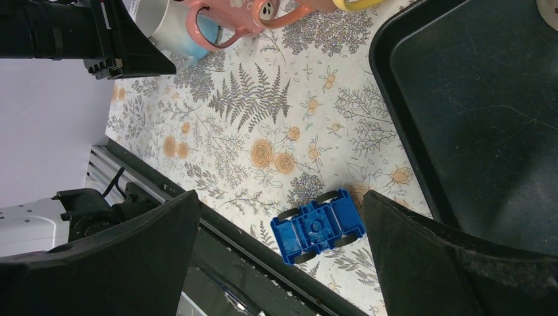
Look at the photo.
1. Does the spot at pixel (x=314, y=303) fall at a range of less than 26 centimetres from the camera? Yes or no?
No.
2. Guess how far the spot at pixel (x=383, y=54) is from the lens.
28.9 centimetres.
3. How far are the spot at pixel (x=318, y=177) and the spot at pixel (x=314, y=303) from each other?
15.3 centimetres.
4. Find the real distance, not the image one, between the spot at pixel (x=383, y=54) and the spot at pixel (x=474, y=109).
10.0 centimetres.
5. How far would I have to move to get from the spot at pixel (x=41, y=144) to the spot at pixel (x=356, y=155) in a straight line?
68.2 centimetres.
6. What distance separates the spot at pixel (x=41, y=144) from the camera?
61.8 centimetres.
7. Which sits in front relative to the camera, the spot at pixel (x=25, y=210) or the spot at pixel (x=474, y=109)?
The spot at pixel (x=474, y=109).
